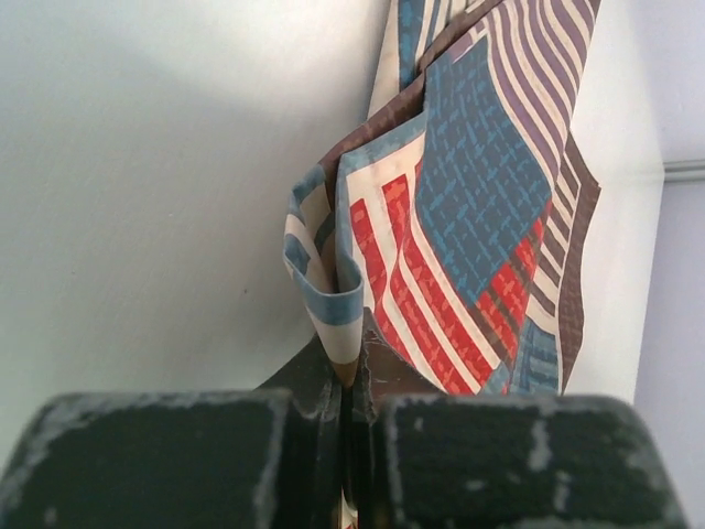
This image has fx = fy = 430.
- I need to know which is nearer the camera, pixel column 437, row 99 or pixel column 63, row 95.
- Pixel column 63, row 95.
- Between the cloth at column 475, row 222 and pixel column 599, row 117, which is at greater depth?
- Pixel column 599, row 117.
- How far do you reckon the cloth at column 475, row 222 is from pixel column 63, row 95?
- 17.8 cm.
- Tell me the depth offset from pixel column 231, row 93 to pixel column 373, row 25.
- 4.5 cm.
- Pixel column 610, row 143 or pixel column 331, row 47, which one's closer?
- Pixel column 331, row 47.
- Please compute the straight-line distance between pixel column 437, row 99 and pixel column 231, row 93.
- 10.2 cm.
